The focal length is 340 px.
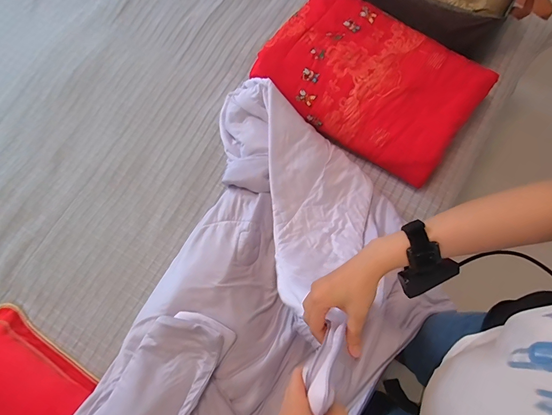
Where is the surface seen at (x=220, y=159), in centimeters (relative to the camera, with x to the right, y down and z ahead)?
(-15.2, -13.3, 98.9)

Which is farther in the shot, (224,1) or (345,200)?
(224,1)

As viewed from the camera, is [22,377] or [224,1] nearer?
[22,377]

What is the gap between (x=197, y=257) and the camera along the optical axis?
843 mm

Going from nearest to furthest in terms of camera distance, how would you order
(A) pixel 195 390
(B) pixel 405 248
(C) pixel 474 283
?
(B) pixel 405 248
(A) pixel 195 390
(C) pixel 474 283

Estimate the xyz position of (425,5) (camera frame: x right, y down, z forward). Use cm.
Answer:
(39.5, -53.1, 88.1)

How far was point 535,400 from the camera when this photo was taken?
226mm

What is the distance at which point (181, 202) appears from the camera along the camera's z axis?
972 mm

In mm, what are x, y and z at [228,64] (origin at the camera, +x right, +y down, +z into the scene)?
(-139, -431, 1066)

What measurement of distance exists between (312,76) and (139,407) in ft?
2.785

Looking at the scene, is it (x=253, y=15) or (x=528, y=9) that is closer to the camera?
(x=528, y=9)

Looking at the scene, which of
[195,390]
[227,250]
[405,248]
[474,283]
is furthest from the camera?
[474,283]

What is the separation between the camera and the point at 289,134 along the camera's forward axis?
34.18 inches

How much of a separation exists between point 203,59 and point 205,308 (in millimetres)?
729

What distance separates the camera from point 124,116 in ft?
3.454

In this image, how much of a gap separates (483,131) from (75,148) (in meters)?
1.177

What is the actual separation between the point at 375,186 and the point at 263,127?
0.331 meters

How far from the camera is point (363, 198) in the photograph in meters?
0.833

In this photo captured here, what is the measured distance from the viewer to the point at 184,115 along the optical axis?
1.030 metres

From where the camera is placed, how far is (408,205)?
34.36 inches

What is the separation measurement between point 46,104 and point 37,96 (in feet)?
0.122

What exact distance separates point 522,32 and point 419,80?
42.5cm

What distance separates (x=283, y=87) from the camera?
947mm
